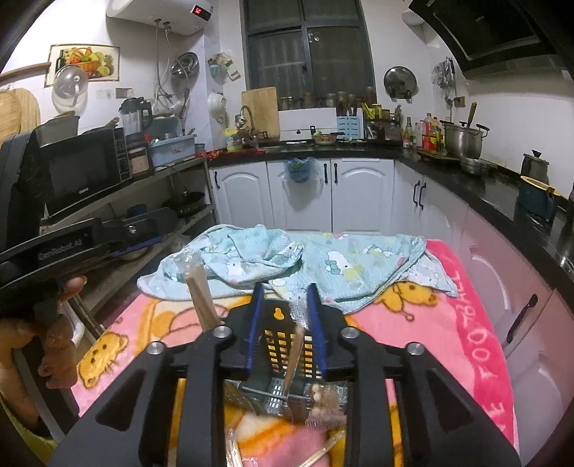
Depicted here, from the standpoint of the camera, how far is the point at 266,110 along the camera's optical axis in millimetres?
1670

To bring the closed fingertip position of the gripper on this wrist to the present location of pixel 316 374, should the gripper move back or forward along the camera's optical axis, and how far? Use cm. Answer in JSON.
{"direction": "forward", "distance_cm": 12.2}

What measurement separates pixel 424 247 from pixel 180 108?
5.425 feet

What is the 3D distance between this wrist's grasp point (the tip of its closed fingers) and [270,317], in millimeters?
106

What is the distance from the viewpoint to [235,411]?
22.6cm

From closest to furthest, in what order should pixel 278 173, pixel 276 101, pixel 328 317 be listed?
pixel 328 317 < pixel 278 173 < pixel 276 101

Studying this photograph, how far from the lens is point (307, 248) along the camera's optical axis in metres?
0.52

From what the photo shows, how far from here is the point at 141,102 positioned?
0.79 meters

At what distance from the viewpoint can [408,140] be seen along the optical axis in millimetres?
1417

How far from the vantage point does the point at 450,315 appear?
313mm

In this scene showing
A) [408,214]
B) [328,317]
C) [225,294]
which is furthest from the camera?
[408,214]

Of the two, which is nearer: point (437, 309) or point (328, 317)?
point (328, 317)

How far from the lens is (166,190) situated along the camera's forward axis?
149.8 cm

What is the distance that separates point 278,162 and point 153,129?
0.85m

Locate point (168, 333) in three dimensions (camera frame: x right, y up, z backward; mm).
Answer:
(-228, -191, -356)

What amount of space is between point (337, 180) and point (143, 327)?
1271 mm

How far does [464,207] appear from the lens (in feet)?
1.61

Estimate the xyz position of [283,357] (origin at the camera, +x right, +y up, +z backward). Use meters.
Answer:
(-0.002, -0.152, -0.247)

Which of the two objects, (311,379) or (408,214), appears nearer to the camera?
(311,379)

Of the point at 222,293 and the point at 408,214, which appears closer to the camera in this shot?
the point at 222,293

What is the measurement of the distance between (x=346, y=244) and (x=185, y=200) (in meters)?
1.20

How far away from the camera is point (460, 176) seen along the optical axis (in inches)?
22.85

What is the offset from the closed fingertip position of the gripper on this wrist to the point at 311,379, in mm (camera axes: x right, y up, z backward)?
(35, -161, -126)

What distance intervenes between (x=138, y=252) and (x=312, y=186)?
1.08 m

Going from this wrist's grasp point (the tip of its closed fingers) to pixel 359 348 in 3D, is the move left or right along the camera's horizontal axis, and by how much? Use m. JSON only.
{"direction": "right", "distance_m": 0.025}

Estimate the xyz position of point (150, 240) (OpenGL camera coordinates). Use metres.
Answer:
(-0.092, -0.003, -0.132)

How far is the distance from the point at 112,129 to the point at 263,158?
36.76 inches
